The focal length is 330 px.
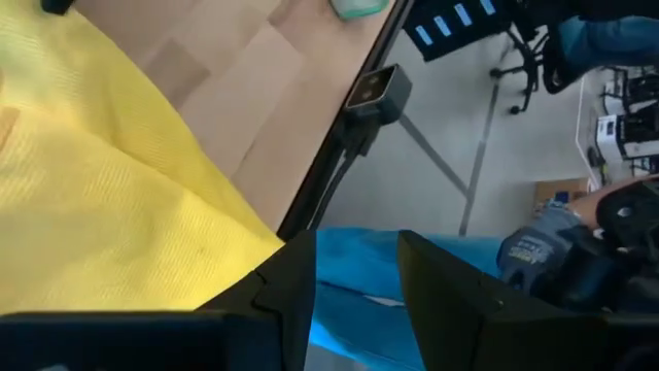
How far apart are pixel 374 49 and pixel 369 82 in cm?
7.1

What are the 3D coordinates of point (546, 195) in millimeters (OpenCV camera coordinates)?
(1750, 57, 2701)

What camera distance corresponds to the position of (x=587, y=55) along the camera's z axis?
212.7cm

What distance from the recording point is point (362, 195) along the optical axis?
58.64 inches

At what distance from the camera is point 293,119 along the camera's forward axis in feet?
0.89

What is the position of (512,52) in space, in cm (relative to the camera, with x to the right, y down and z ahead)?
(148.3, -112.0, 271.7)

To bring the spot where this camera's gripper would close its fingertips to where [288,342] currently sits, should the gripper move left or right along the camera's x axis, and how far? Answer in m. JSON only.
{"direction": "left", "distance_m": 0.019}

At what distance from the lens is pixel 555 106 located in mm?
3302

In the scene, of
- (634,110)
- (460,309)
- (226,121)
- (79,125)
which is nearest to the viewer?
(460,309)

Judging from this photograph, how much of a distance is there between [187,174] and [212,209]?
2.4cm

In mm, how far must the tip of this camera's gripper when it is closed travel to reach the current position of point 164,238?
115

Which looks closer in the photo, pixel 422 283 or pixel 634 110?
pixel 422 283

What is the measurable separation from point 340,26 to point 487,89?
241.4cm

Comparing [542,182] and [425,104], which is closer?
[425,104]

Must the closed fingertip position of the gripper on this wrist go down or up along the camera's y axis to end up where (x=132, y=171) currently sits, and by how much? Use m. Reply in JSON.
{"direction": "up", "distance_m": 0.027}

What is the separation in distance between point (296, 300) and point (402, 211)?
1619 mm

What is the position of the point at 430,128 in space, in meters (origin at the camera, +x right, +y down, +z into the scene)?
(0.559, -0.339, 1.880)

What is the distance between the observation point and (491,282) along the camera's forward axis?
0.07 metres

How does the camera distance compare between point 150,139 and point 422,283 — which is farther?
point 150,139

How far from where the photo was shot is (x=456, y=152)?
203.5cm

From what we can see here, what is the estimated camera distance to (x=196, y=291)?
7.21 inches

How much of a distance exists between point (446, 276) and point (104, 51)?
0.19 meters

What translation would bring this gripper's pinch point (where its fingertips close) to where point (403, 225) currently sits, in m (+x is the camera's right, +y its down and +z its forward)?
(0.340, 0.162, 1.534)

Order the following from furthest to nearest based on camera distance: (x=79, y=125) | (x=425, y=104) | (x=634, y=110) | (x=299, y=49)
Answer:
(x=634, y=110) → (x=425, y=104) → (x=299, y=49) → (x=79, y=125)

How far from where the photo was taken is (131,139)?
169 millimetres

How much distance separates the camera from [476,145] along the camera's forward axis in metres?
2.19

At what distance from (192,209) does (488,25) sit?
0.63 meters
